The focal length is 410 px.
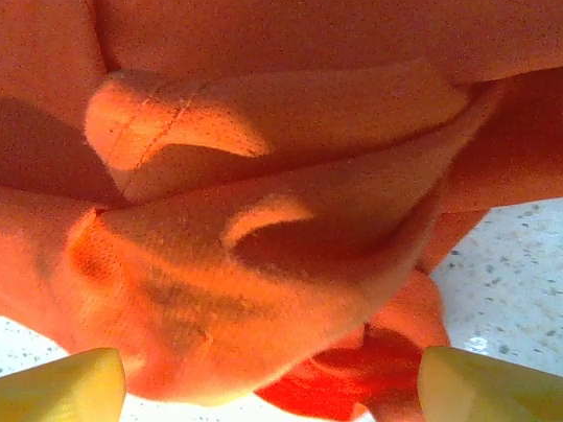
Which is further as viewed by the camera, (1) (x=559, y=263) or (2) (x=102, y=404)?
(1) (x=559, y=263)

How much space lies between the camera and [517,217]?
156 millimetres

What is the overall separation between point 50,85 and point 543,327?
0.737ft

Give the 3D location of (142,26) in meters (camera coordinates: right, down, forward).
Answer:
(-0.056, -0.075, 0.163)

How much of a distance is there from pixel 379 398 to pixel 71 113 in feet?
0.543

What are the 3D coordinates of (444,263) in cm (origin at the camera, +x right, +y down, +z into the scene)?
(6.4, 2.1, 16.2)

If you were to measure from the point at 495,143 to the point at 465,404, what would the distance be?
8.9cm

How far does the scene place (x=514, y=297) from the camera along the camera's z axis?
16.0 cm

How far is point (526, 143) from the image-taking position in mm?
132

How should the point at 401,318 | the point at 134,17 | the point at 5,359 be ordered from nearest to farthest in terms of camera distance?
1. the point at 401,318
2. the point at 134,17
3. the point at 5,359

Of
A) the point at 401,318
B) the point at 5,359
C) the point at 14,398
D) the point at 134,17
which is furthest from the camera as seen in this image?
the point at 5,359

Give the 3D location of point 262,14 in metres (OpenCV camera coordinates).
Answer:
(-0.007, -0.073, 0.152)

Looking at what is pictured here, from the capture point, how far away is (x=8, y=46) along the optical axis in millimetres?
174

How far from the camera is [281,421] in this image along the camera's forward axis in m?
0.186

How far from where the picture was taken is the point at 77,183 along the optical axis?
16.9 centimetres

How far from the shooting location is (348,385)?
0.145 m

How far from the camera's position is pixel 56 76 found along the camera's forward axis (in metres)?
0.171

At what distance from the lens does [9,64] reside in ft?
0.575

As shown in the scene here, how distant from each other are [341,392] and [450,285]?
61 mm

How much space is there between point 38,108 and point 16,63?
0.022 meters

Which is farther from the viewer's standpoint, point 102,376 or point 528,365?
point 528,365

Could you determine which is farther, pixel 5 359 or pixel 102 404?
pixel 5 359
